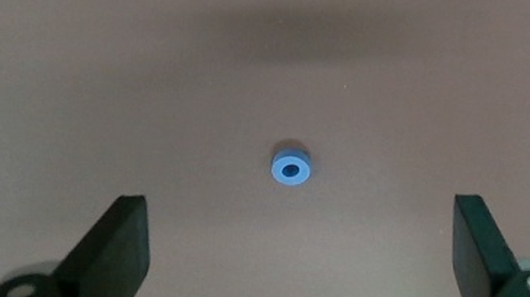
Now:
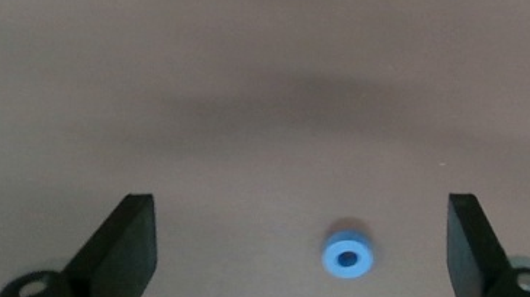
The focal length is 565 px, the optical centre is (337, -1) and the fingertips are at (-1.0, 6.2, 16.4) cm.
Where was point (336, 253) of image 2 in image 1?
[282, 167]
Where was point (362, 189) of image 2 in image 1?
[288, 115]
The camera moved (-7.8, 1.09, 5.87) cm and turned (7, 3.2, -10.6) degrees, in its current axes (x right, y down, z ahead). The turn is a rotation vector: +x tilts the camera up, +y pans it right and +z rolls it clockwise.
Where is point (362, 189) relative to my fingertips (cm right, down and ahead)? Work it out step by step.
In image 1: (288, 115)
Lens distortion: small
Corrected for the turn = (288, 115) rotated by (-7, -3.2, 10.6) degrees = (226, 175)
Shift in x = 226 − 362 = -136 px
Pixels from centre = 226 − 337 = -111 px
Depth = (focal length × move right − pixels from centre × move ahead) / shift = (565 × (-7.8) − (-111) × 5.87) / (-136) = (-4407 − (-651.57)) / (-136) = -3755.43 / (-136) = 27.6 cm
Right of the camera = (x − centre x) × depth / focal length = (362 − 337) × 27.6 / 565 = 1.2 cm
Down from the camera = (y − centre y) × depth / focal length = (189 − (-1)) × 27.6 / 565 = 9.3 cm
From the fingertips = (right, down, depth) − fingertips = (1.2, 9.3, 27.6) − (-1.0, 6.2, 16.4) = (2.2, 3.1, 11.2) cm
Would closing now pinch that exact spot? no
